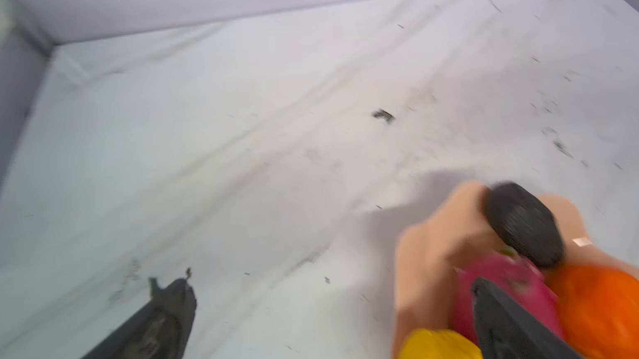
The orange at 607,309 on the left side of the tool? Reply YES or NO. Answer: NO
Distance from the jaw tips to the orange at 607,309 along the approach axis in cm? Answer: 7.4cm in the pointing direction.
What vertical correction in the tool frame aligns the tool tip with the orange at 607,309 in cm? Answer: Just 12.1cm down.
